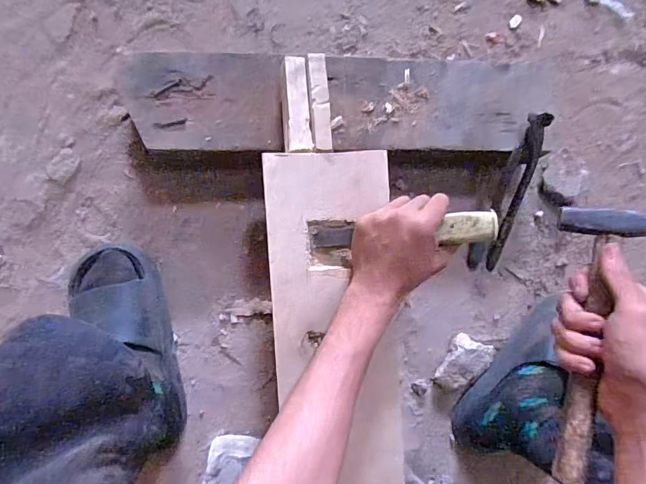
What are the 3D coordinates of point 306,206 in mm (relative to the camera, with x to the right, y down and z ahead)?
(-18, -36, 469)

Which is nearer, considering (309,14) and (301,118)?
(301,118)

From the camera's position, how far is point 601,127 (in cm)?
65.4

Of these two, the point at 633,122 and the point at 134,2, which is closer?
the point at 134,2

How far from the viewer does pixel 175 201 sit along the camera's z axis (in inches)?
22.66

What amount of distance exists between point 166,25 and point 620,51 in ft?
2.136

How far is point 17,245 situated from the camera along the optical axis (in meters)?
0.538

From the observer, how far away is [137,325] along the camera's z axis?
19.38 inches

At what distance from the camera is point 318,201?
47.1 cm

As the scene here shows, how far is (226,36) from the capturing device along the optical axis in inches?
23.17

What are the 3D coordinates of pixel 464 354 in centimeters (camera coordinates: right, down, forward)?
(19.6, 15.7, 59.2)

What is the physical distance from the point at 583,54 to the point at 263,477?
723 millimetres

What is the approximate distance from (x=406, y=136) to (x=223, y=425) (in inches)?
17.47

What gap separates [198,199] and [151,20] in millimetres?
231

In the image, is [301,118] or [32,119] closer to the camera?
[301,118]

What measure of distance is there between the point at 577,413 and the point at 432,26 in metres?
0.537

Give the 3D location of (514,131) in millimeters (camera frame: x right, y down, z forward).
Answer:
(240, -137, 560)

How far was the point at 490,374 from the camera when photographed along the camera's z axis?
0.608 metres

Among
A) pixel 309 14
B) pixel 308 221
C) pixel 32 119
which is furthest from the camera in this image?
pixel 309 14

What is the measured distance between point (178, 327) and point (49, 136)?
0.924 ft

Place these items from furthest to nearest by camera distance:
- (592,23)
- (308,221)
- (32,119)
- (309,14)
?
(592,23) > (309,14) > (32,119) > (308,221)

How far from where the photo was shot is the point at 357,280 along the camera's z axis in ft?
1.430

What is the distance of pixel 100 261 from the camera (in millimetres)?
521
